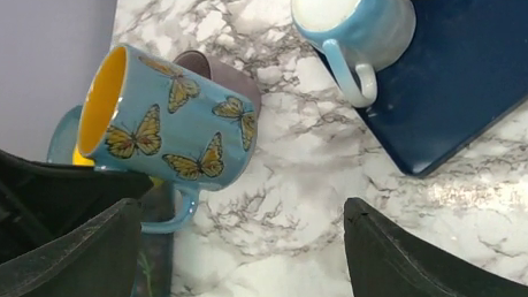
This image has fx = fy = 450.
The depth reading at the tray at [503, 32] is 37 cm.
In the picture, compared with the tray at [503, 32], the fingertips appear lower.
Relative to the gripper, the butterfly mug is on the left.
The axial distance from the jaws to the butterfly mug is 13 cm.
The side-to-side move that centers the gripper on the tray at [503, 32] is 21 cm to the right.
